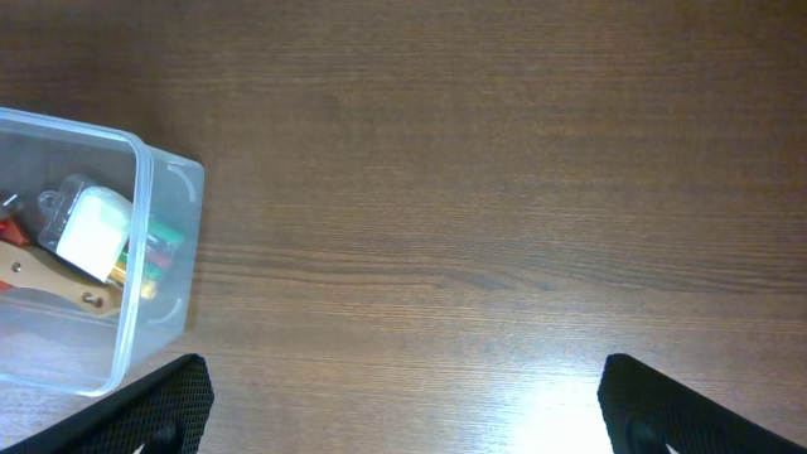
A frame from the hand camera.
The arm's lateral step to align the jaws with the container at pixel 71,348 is 31.5 cm left.
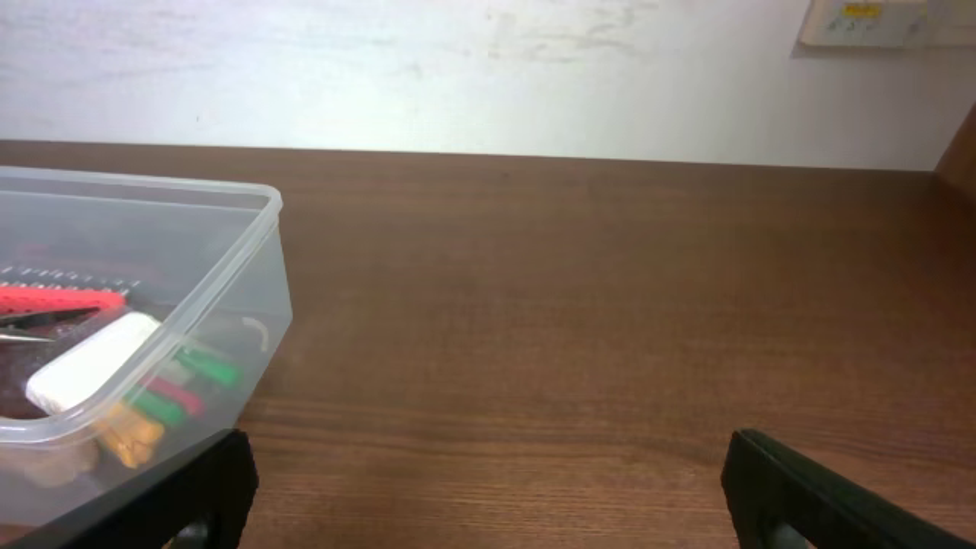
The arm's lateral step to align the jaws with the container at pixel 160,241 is 22.2 cm left.
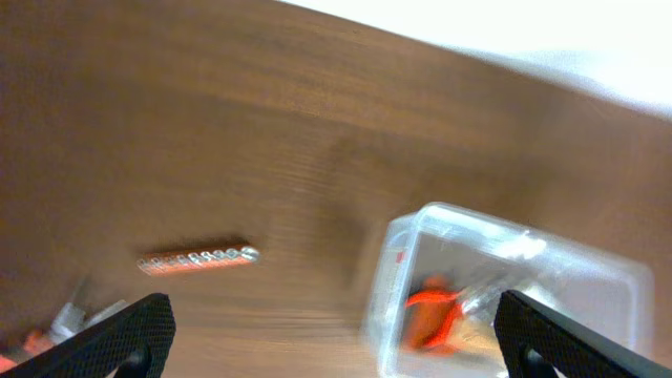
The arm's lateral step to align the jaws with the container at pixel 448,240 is 15.1 cm right.
